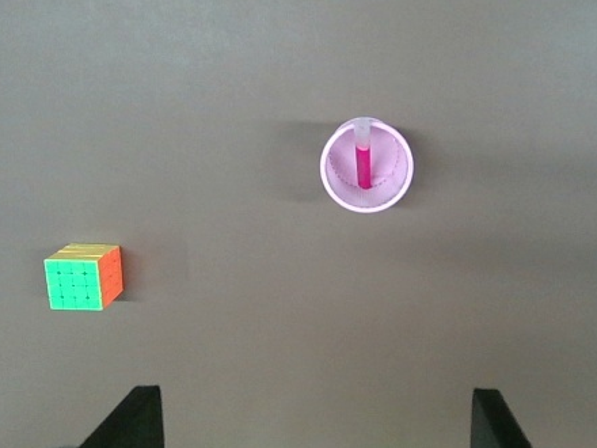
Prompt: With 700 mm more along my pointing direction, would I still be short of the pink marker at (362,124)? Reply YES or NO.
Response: NO

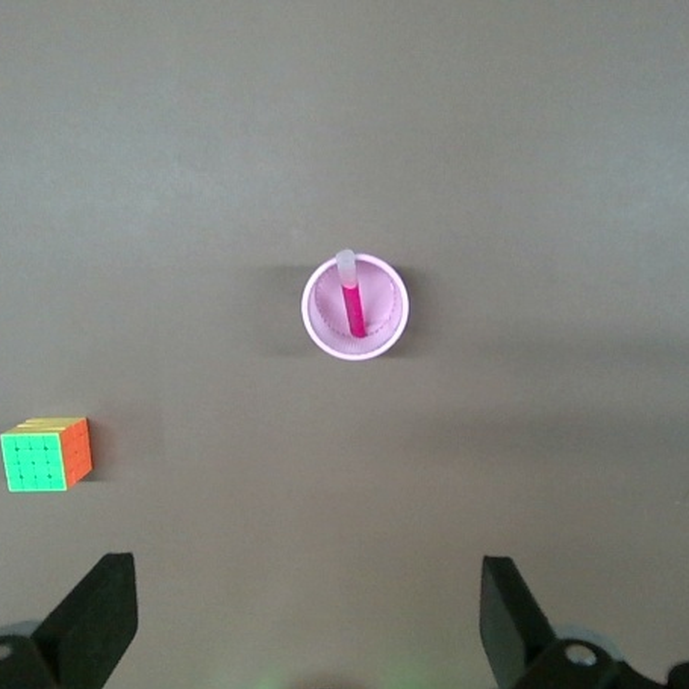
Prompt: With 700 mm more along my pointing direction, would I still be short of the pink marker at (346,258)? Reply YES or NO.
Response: NO

